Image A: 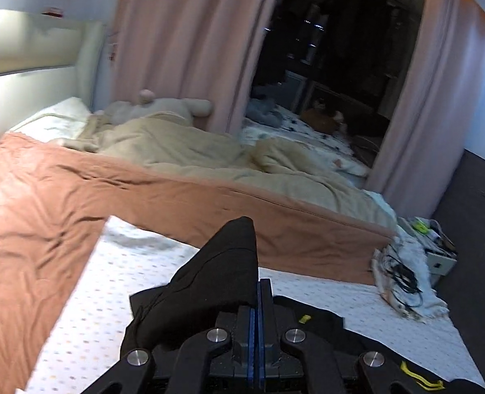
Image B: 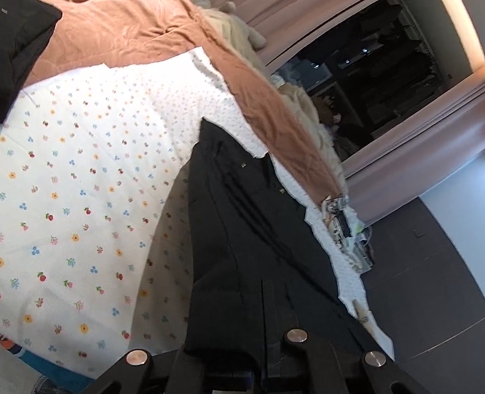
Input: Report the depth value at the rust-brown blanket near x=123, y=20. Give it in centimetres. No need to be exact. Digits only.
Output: 50
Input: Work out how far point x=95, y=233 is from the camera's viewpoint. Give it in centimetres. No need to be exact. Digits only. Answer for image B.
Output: 20
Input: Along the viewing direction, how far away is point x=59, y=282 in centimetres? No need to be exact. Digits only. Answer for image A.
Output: 42
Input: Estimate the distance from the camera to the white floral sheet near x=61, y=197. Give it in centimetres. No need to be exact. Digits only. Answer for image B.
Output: 19
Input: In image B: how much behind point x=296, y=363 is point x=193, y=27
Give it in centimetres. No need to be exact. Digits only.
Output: 66
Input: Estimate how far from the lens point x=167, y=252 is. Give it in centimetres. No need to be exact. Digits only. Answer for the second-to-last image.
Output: 59
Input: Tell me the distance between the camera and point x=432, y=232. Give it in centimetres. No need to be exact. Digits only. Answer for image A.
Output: 127
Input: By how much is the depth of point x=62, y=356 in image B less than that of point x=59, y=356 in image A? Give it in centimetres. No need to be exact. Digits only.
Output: 17
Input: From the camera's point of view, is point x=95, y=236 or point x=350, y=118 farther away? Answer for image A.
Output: point x=350, y=118
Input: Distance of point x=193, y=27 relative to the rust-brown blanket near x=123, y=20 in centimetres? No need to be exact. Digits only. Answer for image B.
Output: 29
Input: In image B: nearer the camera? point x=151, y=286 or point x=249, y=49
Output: point x=151, y=286
